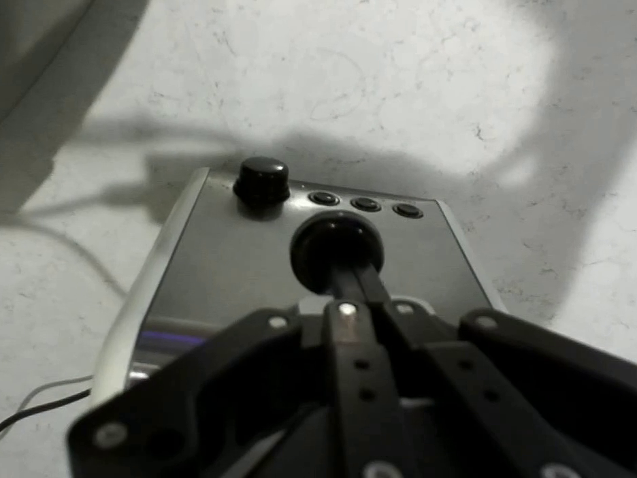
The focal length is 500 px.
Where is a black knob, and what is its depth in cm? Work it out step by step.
Location: (260, 187)
Opposite edges: (235, 182), (288, 182)
Size in pixels = 288 - 235 = 53 px
True size ≈ 2.7 cm
Depth = focal length * true size / size in pixels = 500 * 2.7 / 53 = 25.5 cm
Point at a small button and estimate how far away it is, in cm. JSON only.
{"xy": [372, 206], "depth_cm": 25.9}
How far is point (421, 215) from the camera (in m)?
0.26
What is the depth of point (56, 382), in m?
0.42
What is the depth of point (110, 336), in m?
0.17
